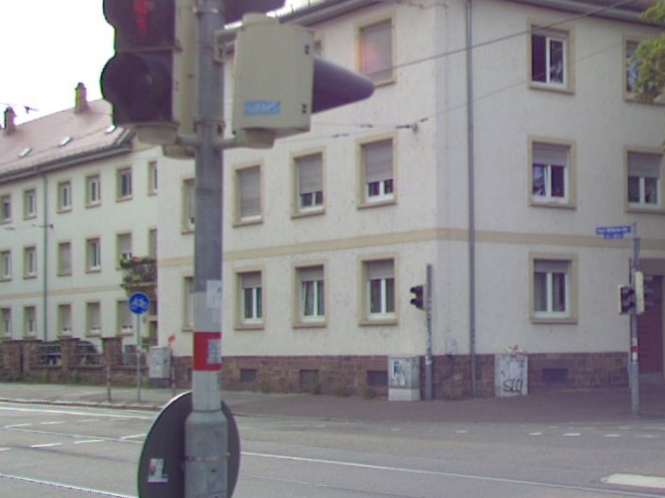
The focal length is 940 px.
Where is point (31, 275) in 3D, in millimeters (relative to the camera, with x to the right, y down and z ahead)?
(-15182, 1434, 52144)

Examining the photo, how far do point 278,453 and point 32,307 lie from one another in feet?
134

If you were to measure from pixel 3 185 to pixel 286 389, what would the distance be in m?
32.7

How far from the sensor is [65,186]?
4988 centimetres

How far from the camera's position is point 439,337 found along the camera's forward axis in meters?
22.8

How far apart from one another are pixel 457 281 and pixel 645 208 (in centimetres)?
630

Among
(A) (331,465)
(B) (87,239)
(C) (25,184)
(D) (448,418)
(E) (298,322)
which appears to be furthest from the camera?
(C) (25,184)

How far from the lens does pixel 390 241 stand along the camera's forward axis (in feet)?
79.1

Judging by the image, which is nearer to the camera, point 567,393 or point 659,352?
point 567,393

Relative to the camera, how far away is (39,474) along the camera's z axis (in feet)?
37.9

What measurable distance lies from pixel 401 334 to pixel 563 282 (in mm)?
4617

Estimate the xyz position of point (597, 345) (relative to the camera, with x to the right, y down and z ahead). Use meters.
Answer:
(7.08, 2.48, 24.42)

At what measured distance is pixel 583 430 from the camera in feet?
52.1

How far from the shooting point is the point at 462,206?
76.5 ft

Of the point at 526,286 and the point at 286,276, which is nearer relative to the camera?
the point at 526,286

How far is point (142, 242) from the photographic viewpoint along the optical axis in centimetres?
4407

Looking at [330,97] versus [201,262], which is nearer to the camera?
[330,97]

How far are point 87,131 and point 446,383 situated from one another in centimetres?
3500

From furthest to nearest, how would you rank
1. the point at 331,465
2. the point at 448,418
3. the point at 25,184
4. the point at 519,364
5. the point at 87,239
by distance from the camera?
the point at 25,184, the point at 87,239, the point at 519,364, the point at 448,418, the point at 331,465

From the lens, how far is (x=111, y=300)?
4583 centimetres

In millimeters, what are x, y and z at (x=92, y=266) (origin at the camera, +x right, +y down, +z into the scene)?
(-11237, 891, 47916)

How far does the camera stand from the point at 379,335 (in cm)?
2421

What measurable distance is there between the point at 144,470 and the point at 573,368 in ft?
49.2
